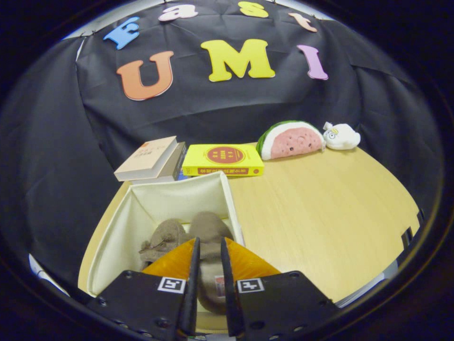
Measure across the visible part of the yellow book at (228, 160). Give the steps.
Real span ~ 26.0 cm
Edges: (184, 160), (261, 160)
Span in the image = 261 - 184 = 77 px
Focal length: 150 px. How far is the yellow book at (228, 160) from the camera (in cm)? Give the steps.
Depth = focal length * real span / span in the image = 150 * 26.0 / 77 = 50.6 cm
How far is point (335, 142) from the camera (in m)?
0.499
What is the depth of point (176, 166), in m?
0.519
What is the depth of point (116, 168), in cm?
86.0
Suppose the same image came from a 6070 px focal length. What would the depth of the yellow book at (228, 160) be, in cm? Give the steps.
Depth = focal length * real span / span in the image = 6070 * 26.0 / 77 = 2049.6 cm
